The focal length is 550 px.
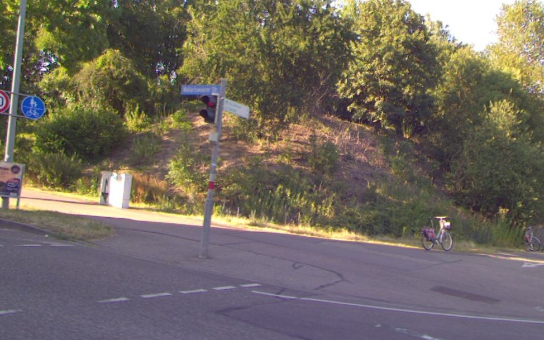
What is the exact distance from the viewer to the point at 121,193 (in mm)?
18901

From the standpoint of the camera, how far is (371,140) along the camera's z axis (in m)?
33.8

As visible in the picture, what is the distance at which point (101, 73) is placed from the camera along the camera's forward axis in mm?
29650

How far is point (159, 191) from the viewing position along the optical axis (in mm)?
21821

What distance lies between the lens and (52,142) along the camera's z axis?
25.9 m

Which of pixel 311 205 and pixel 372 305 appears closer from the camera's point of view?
pixel 372 305

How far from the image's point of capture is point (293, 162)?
25329 mm

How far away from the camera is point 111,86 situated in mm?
30130

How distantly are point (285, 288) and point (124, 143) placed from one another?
65.5 feet

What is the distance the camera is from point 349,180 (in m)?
24.8

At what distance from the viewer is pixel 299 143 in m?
27.4

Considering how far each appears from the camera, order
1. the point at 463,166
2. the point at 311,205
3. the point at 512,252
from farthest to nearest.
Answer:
the point at 463,166
the point at 512,252
the point at 311,205

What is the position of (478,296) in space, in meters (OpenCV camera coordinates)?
(4.17, 2.44, 10.71)

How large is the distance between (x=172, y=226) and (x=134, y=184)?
275 inches

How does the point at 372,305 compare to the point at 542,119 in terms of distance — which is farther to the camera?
the point at 542,119

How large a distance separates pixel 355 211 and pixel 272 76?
7075mm

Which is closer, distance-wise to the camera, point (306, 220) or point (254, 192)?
point (306, 220)

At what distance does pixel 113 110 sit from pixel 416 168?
58.9 ft

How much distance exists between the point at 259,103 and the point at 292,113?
3.15 meters

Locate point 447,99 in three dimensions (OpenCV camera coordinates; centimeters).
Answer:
(1267, -491, 3924)

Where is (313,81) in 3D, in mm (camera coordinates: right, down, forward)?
(1925, -3849, 25144)

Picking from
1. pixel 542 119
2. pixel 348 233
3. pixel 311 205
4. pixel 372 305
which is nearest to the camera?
pixel 372 305

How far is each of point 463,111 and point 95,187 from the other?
83.6 ft
